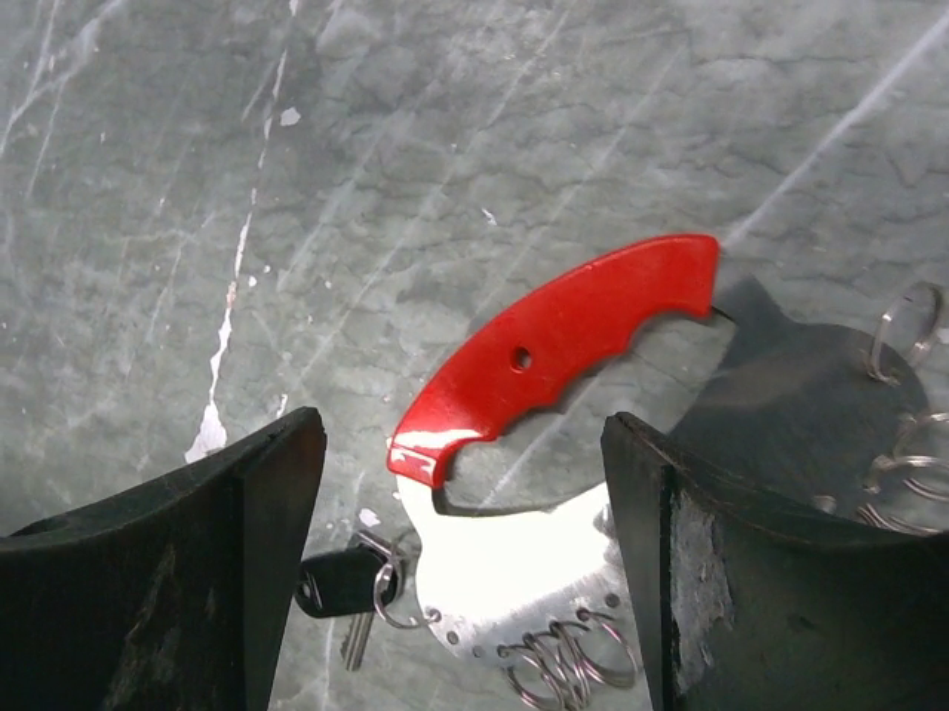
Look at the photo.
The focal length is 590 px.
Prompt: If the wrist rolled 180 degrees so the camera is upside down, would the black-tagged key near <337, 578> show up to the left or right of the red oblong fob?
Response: right

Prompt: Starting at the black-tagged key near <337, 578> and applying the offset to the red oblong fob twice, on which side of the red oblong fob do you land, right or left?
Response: right

